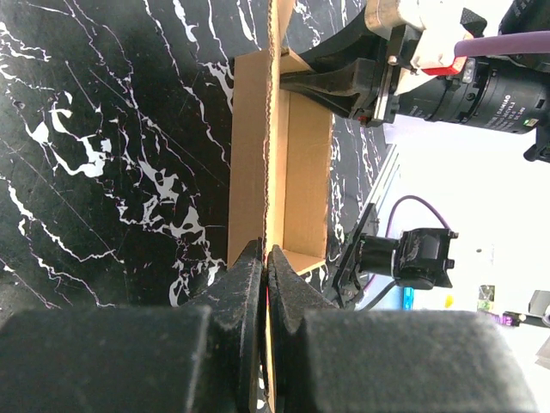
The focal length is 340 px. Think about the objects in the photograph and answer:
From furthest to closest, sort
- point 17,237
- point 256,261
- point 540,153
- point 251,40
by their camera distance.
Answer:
point 251,40, point 540,153, point 17,237, point 256,261

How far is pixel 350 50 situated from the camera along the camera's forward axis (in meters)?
0.244

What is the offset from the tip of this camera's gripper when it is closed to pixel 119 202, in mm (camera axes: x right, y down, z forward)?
(-88, -23, 52)

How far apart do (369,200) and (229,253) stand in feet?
1.305

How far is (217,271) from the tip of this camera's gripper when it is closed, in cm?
14.0

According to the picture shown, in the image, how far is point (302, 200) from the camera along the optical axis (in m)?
0.342

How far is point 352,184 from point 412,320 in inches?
20.38

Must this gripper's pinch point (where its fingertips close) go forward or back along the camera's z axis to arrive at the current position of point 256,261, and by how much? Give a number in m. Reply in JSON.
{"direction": "back", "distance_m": 0.034}

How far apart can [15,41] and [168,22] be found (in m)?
0.096

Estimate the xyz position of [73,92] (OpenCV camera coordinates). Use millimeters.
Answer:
(-102, -61, 174)

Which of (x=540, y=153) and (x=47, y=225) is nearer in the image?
(x=47, y=225)

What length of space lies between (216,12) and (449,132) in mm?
573

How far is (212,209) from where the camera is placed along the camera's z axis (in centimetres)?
26.9

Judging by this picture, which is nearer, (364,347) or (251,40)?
(364,347)

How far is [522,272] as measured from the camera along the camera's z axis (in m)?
0.417

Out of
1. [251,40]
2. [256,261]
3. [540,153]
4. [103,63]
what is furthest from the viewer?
[251,40]

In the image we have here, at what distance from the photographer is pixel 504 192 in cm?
69.3

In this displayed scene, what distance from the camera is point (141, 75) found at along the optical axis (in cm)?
20.7

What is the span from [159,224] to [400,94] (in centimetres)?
18.9

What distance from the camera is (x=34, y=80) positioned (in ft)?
0.522

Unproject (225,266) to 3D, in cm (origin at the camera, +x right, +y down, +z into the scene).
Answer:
(-3.7, 4.9, 28.8)

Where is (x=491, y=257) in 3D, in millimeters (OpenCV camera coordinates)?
(289, 64, 433)

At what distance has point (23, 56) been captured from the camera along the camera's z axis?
6.09 inches

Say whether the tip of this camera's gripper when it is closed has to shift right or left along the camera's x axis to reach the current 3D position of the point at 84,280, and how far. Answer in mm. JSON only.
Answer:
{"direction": "left", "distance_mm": 101}

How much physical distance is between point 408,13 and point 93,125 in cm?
17.3

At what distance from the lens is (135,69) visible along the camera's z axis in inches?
7.99

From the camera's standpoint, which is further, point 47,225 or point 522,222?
point 522,222
